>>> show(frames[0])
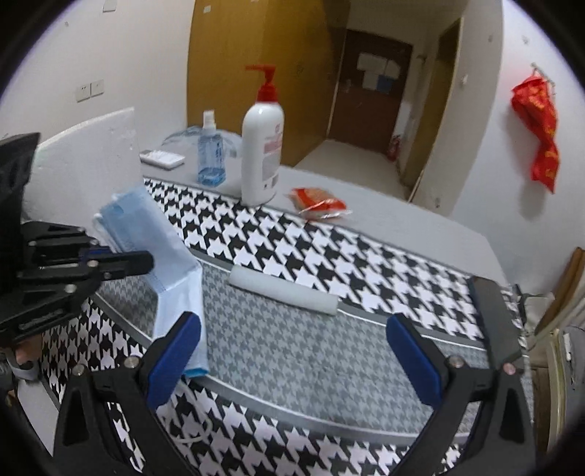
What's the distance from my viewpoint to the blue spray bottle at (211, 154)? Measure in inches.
approximately 12.7 inches
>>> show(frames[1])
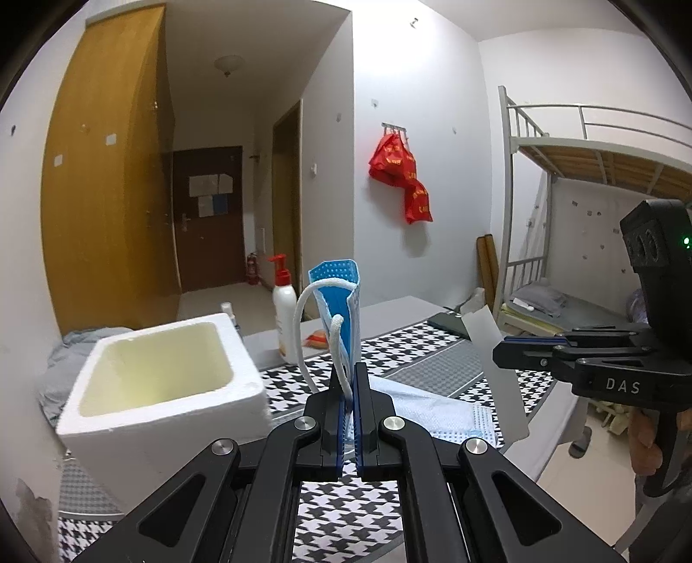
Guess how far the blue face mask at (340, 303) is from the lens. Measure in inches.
approximately 4.1 inches
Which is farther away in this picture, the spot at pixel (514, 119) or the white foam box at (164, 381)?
the spot at pixel (514, 119)
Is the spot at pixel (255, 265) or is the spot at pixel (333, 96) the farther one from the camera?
the spot at pixel (255, 265)
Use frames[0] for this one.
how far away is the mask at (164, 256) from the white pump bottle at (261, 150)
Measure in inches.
approximately 7.1 inches
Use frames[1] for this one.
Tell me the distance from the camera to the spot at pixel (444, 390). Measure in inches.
approximately 15.7 inches
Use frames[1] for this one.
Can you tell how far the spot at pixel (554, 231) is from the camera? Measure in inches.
approximately 67.6 inches
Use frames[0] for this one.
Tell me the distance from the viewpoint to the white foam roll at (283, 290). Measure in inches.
approximately 8.1 inches
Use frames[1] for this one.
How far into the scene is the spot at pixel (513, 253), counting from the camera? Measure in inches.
approximately 83.6 inches
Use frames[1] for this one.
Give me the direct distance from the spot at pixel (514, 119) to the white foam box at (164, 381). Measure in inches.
approximately 103.6 inches
